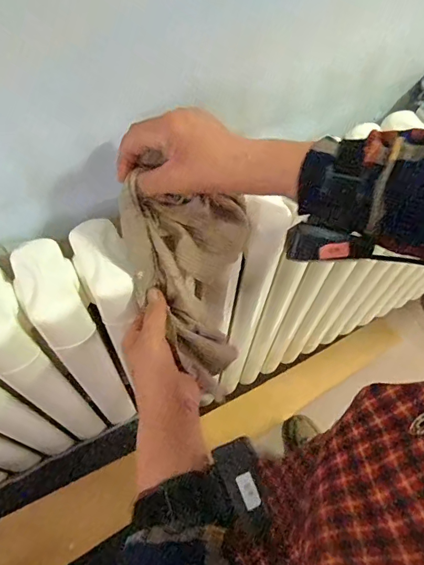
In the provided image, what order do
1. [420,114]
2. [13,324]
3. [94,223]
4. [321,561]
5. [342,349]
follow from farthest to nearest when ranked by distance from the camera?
1. [342,349]
2. [420,114]
3. [94,223]
4. [13,324]
5. [321,561]

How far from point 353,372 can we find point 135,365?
1052 mm

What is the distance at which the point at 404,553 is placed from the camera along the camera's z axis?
187mm

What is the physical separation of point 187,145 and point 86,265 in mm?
158

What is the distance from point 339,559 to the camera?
20.2 centimetres

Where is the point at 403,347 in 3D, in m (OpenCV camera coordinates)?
(0.612, 0.209, 1.348)

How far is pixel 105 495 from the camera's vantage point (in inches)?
26.40

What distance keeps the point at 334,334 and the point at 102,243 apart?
2.584 ft

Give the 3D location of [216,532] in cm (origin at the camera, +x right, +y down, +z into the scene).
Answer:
(0.3, 18.3, 30.9)

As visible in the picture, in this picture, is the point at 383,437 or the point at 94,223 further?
the point at 94,223

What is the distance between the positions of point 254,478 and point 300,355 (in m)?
0.755

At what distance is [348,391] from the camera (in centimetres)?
125.9

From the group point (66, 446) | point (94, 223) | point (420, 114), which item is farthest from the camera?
point (66, 446)

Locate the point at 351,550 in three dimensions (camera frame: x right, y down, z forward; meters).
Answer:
(0.067, 0.129, 0.203)

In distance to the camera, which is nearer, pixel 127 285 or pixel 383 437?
pixel 383 437

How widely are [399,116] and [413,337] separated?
99.8 cm

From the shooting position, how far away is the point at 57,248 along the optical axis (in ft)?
1.413

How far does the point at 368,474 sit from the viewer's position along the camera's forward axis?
0.234 metres

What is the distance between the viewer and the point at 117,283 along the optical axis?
40.7 cm

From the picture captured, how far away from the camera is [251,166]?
1.104 feet

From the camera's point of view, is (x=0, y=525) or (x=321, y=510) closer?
(x=321, y=510)

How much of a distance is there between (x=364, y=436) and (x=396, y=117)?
1.457ft

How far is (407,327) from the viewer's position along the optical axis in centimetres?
137.1
